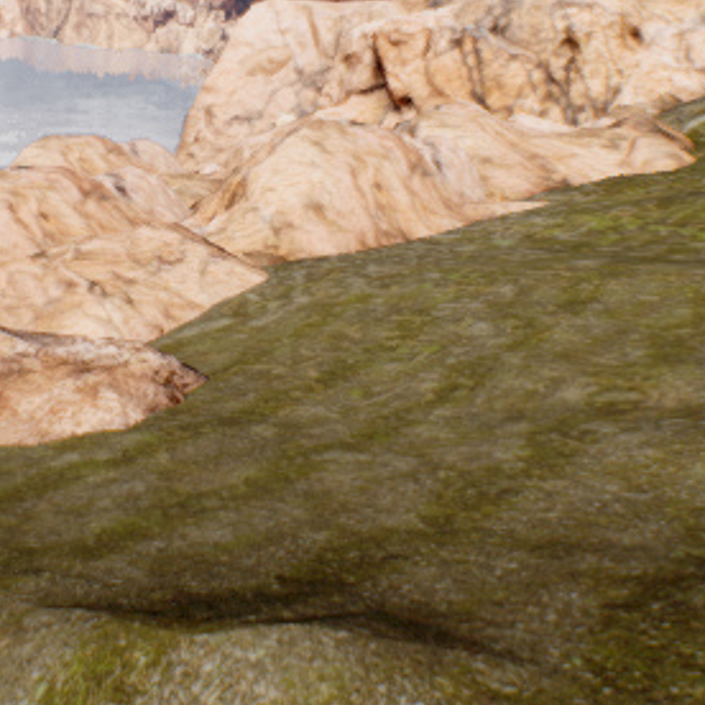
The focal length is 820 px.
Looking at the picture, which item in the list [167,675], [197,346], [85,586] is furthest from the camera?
[197,346]

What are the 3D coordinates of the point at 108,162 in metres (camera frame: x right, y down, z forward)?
(-18.33, -14.23, 58.23)

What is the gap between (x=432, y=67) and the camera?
7525cm

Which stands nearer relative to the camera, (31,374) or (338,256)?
(31,374)

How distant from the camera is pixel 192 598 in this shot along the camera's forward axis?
859 centimetres

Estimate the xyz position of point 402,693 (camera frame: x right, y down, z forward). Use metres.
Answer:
(0.25, 2.26, 6.41)

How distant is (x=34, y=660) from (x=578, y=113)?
243 feet

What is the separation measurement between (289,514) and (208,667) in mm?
5575

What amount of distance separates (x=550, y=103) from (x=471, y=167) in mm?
29041

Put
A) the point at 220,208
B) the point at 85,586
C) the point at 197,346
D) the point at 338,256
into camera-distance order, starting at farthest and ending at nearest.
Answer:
the point at 220,208 > the point at 338,256 > the point at 197,346 > the point at 85,586

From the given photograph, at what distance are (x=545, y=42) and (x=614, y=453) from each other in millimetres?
65928

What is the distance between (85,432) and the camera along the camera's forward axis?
671 inches

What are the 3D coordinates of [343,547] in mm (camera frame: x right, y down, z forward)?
(-218, 2258, 10752)

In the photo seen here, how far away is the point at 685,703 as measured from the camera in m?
6.85

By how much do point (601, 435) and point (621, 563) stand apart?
552 cm

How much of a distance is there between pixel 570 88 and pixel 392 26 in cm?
1734

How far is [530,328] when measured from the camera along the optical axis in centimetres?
2188

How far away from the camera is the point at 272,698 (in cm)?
630

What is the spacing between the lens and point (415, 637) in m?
7.47

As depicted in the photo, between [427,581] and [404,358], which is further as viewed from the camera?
[404,358]

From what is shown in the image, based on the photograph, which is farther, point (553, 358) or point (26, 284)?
point (26, 284)

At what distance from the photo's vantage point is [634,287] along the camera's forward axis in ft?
77.3

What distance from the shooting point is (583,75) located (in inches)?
2897
